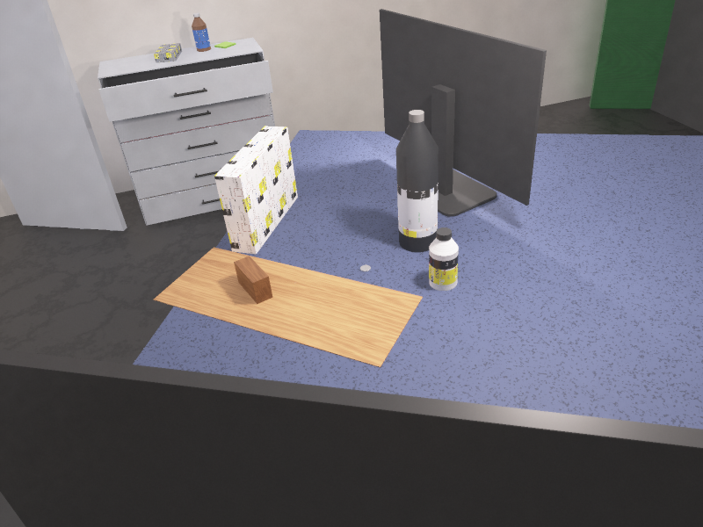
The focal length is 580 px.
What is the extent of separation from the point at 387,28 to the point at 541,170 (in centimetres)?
55.9

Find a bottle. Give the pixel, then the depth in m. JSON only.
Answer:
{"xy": [443, 261], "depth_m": 1.153}

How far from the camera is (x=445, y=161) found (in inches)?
56.69

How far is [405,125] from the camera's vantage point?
157.4 cm

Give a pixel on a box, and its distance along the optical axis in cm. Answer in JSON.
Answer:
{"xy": [257, 189], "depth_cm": 132.6}

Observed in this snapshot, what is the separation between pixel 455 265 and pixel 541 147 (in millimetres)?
719

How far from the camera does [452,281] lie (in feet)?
3.90

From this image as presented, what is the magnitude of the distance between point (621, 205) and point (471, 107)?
0.45 metres

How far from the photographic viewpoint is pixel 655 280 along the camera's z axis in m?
1.17

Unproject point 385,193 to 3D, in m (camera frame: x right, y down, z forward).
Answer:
(0.090, -0.186, 1.549)

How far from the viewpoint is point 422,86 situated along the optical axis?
4.760 feet

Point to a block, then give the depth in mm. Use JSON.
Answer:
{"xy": [253, 279], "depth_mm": 1181}

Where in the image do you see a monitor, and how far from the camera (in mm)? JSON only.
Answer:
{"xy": [465, 105], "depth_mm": 1342}

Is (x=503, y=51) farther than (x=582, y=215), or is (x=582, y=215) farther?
(x=582, y=215)

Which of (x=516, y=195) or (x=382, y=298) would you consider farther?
(x=516, y=195)

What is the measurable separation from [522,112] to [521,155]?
9.2 cm

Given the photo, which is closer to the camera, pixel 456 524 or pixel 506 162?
pixel 456 524

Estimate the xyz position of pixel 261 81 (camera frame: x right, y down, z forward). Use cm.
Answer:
(-41.4, -83.8, 268.3)

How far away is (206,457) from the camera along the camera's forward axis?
0.65 m

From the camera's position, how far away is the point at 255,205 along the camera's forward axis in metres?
1.33

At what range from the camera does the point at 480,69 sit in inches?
49.55
